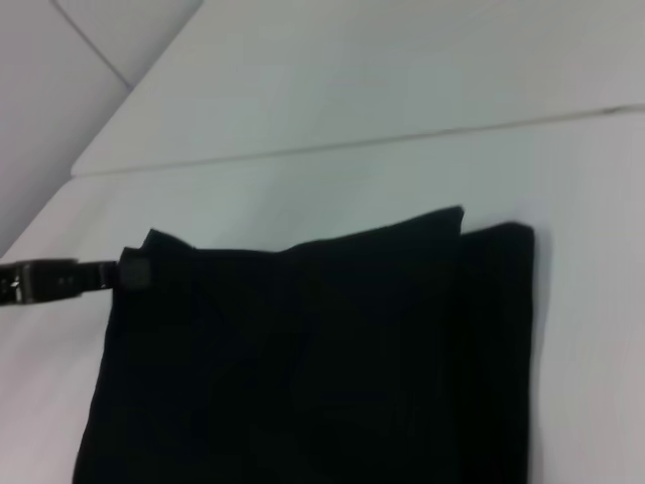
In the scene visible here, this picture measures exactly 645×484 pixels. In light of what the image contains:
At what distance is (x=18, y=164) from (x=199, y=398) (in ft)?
1.989

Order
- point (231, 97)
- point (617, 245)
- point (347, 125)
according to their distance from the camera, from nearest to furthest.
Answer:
point (617, 245) → point (347, 125) → point (231, 97)

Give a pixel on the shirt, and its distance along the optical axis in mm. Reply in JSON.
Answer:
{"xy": [323, 364], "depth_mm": 358}

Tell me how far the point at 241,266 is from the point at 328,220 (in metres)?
0.075

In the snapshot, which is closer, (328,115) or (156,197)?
(328,115)

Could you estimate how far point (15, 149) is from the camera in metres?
0.842

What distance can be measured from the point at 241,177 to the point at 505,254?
298mm

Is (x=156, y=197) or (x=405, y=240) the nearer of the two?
(x=405, y=240)

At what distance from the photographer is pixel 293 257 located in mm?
441

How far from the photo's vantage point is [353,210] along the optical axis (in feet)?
1.451

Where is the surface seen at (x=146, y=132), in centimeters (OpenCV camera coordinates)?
(-23.2, -14.2, 78.4)

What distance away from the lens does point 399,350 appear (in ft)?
1.100

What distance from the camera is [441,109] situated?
0.463 m

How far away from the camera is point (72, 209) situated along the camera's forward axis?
2.483 feet

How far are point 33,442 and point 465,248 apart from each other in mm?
364

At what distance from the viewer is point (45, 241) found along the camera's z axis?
73.4cm

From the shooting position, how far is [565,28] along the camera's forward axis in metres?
0.444

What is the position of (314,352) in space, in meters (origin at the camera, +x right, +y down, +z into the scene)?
(-0.008, 0.065, 0.367)
